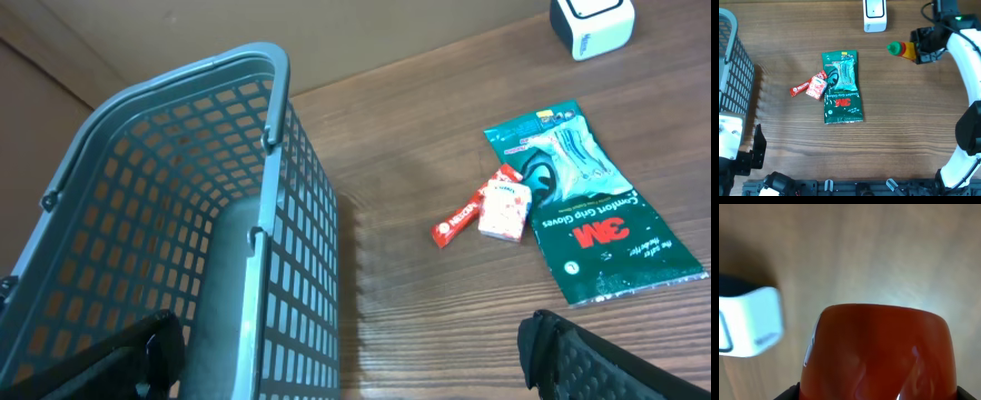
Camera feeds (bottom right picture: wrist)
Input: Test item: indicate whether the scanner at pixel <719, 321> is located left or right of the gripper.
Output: Hmm, left.
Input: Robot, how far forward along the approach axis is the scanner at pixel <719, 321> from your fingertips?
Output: I'd say 151 millimetres.
